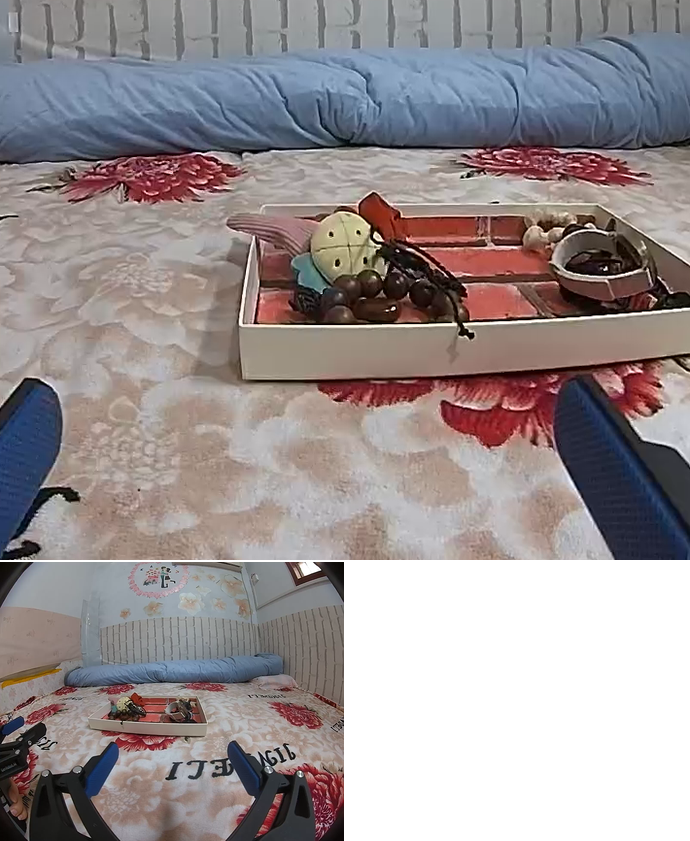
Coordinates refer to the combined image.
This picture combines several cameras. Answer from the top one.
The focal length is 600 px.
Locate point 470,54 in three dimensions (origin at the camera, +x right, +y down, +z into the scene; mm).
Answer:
(246, -426, 1073)

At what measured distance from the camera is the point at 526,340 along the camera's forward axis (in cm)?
33.4

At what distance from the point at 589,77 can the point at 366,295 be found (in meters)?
0.798

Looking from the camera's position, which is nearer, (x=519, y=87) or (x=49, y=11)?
(x=519, y=87)

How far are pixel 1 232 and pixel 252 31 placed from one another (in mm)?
895

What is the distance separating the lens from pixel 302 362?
33.0 cm

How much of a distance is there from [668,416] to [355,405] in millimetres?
178

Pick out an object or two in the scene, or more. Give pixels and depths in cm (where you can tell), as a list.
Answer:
- cream round charm (349, 241): 43.0 cm
- tray (485, 350): 33.5 cm
- pale bangle (602, 268)
- dark bead bracelet (383, 298)
- rolled blue quilt (334, 103): 93.0 cm

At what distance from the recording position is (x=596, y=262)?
1.417 feet

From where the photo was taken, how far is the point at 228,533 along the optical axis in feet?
0.751

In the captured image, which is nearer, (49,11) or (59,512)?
(59,512)

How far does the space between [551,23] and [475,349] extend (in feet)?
4.181

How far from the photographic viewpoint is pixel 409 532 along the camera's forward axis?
0.232 m

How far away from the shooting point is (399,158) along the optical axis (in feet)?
2.952

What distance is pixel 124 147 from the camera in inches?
35.60

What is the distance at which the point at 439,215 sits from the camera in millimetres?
554

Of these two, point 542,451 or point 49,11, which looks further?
point 49,11

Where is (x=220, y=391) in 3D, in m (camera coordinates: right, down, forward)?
(-0.068, 0.063, 0.328)
